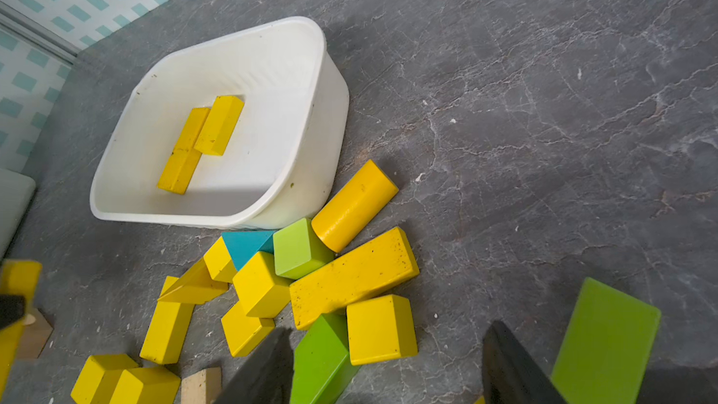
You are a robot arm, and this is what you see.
[request] If a visual-servo error is the long yellow bar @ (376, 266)'s pixel position minus the yellow cube @ (146, 387)'s, does the x part of that error point left or right?
[reply] Right
[request] In this frame rotated by 180 degrees, is the yellow cube @ (146, 387) to the right or left of the long yellow bar?
[reply] Right
[request] A curtain is raised over the photo from its bottom edge. Which of the yellow cube @ (146, 387) or the long yellow bar gets covered first?
[reply] The yellow cube
[request] Compared with the yellow cube @ (146, 387), does the long yellow bar have more room between it and the photo's top edge?
[reply] No
